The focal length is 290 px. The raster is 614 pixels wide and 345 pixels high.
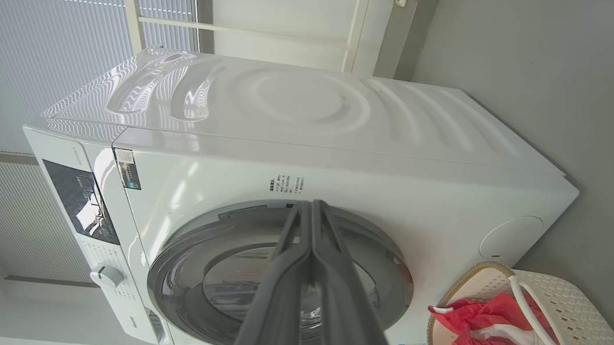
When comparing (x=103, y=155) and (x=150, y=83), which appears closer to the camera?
(x=103, y=155)

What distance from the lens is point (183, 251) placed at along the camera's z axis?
17.22 inches

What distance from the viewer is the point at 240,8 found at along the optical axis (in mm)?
1249

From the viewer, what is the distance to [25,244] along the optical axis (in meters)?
1.911

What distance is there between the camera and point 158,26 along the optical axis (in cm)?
129.0

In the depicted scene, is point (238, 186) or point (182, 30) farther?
point (182, 30)

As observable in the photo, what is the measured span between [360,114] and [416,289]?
378 mm

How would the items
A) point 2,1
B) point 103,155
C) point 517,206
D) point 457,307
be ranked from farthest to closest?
point 2,1, point 457,307, point 517,206, point 103,155

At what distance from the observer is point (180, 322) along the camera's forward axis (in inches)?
21.33

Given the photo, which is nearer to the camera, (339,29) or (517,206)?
(517,206)

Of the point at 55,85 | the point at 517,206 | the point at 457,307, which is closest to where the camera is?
the point at 517,206

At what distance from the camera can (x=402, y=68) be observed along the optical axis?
116.5 cm

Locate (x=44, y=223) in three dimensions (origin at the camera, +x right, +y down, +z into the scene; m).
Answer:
(-1.797, 0.348, 1.832)

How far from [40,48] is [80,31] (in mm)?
231

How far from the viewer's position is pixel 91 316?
2.057 m

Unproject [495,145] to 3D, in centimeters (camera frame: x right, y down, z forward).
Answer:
(35.7, -5.2, 54.2)

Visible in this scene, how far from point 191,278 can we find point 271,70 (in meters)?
0.543

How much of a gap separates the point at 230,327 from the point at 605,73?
854mm

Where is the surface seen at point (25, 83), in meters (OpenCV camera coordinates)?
(-1.435, -0.458, 1.378)

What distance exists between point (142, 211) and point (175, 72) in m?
0.357

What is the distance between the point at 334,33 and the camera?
130.1cm

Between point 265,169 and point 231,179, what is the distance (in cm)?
5.3

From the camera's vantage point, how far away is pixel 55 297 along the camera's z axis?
212.6cm
